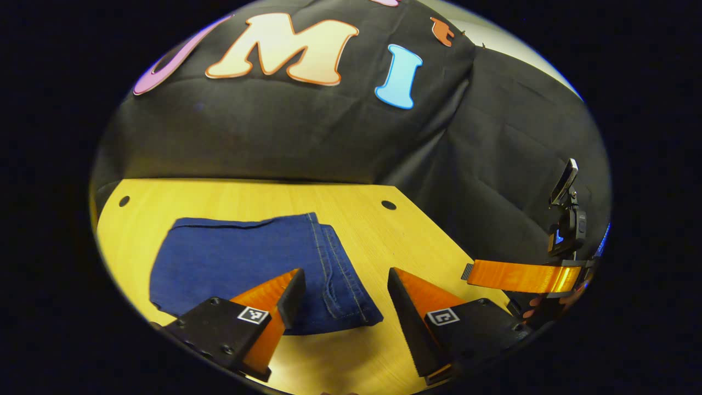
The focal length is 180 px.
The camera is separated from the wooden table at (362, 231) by 40.0 centimeters.
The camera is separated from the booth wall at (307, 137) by 41.9 centimeters.
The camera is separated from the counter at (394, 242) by 39.4 centimeters.
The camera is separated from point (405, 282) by 11.3 centimeters.
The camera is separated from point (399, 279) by 12.0 centimeters.
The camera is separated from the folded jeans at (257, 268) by 21.1 centimeters.
